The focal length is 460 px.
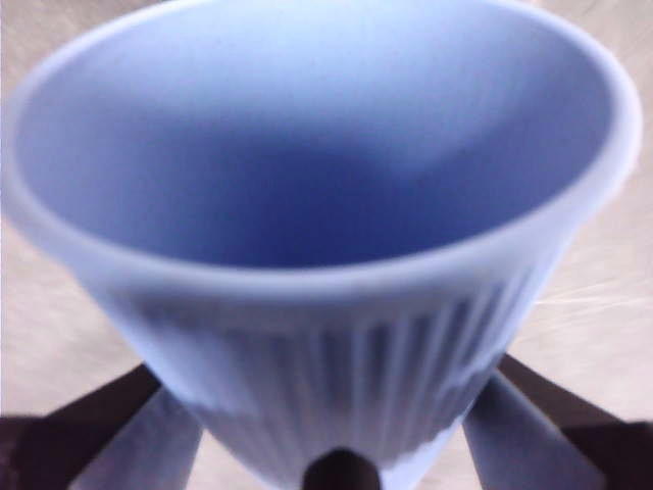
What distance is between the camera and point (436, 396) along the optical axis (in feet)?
0.260

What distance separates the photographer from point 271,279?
0.191ft

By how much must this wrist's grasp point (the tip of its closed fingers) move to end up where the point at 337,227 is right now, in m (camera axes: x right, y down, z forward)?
(0.001, -0.031, 0.015)

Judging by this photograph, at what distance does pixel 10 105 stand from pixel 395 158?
0.087 meters

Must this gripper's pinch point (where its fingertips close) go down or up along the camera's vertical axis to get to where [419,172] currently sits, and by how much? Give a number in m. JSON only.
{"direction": "up", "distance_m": 0.045}

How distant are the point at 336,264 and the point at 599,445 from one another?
93 mm

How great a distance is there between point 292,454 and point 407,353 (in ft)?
0.109

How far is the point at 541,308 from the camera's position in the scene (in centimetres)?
35.1

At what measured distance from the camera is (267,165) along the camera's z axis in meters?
0.131

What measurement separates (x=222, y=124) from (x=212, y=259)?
0.037 m

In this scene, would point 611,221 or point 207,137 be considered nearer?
point 207,137

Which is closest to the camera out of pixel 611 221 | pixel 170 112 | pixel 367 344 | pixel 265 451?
pixel 367 344

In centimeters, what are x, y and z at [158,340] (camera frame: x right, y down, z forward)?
(-2.6, 1.4, 6.8)

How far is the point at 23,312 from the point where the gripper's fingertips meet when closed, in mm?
119

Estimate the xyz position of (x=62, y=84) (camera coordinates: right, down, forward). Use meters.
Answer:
(-0.052, -0.030, 0.088)

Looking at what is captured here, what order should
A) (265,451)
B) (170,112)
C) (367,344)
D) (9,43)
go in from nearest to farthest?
1. (367,344)
2. (265,451)
3. (170,112)
4. (9,43)

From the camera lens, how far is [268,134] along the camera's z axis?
0.125m

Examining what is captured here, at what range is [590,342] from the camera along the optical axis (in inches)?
15.81

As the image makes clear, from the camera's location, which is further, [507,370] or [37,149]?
[507,370]

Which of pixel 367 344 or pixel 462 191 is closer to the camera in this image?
pixel 367 344

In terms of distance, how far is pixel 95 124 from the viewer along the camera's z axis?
0.093 meters

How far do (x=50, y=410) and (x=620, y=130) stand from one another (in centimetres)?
11.0

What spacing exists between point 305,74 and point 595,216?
0.328 metres

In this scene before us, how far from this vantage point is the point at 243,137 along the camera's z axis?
12.2 centimetres

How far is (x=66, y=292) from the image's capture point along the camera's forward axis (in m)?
0.175

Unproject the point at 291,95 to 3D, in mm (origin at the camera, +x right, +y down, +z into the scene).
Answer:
(-11, -39, 121)

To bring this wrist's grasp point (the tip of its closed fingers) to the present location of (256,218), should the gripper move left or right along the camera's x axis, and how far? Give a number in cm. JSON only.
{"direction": "left", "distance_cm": 2.3}
